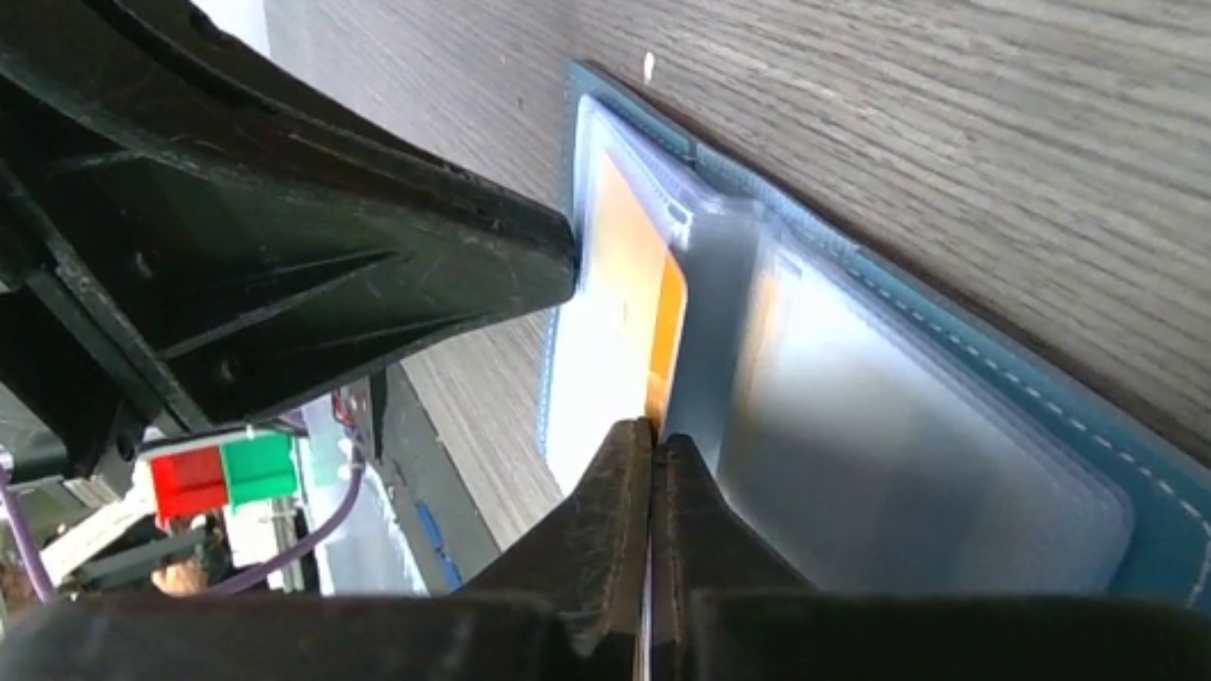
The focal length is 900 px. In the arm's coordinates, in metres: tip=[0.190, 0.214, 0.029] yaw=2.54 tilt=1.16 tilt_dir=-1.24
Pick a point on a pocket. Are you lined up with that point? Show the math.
Pocket: pixel (634, 279)
Where the gripper would land if it went straight down: (741, 424)
Offset right in the picture ≈ -0.015 m
Offset up in the picture ≈ 0.024 m
Picture right, in the arm's axes = (cos(yaw), sin(yaw)) = (cos(2.54), sin(2.54)) = (-0.824, 0.566)
Picture up, in the arm's axes = (-sin(yaw), cos(yaw)) = (-0.566, -0.824)
Move = offset right × picture right + offset up × picture up = -0.015 × (-0.824, 0.566) + 0.024 × (-0.566, -0.824) = (-0.001, -0.028) m
Goal = tip + move = (0.190, 0.214) + (-0.001, -0.028) = (0.189, 0.186) m
Length of the move = √((-0.001)² + (-0.028)²) = 0.028 m
Lined up (within 0.02 m)? 0.028 ≥ 0.02, so no
